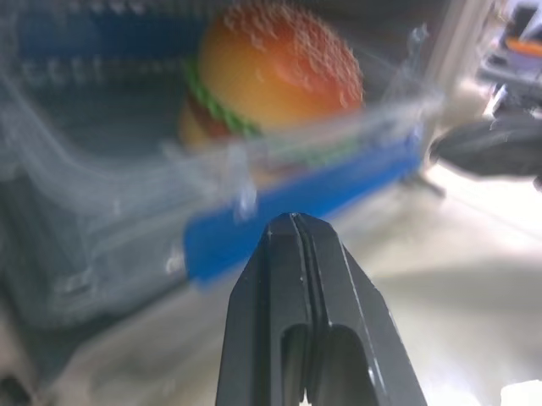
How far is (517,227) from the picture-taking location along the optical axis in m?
0.280

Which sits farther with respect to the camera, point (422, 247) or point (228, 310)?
point (422, 247)

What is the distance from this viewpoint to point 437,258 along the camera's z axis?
0.238 metres

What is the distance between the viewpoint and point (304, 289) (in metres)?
0.063

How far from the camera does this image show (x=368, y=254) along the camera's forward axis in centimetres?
22.9

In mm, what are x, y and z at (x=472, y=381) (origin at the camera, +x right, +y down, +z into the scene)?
(100, 88, 164)

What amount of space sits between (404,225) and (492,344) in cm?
10.2

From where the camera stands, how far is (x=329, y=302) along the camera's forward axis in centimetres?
6.1

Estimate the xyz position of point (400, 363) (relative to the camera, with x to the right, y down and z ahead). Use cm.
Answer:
(2.2, 2.7, 5.6)

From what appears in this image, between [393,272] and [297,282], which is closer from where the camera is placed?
[297,282]

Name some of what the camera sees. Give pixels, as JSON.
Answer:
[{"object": "blue strip", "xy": [339, 190]}]

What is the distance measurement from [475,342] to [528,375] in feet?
0.086

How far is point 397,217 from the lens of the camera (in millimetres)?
269

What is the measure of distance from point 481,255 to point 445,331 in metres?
0.089

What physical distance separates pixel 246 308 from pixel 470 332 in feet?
0.587

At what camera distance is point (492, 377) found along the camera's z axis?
167 millimetres

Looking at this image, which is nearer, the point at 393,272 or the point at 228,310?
the point at 228,310

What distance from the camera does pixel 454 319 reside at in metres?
0.194
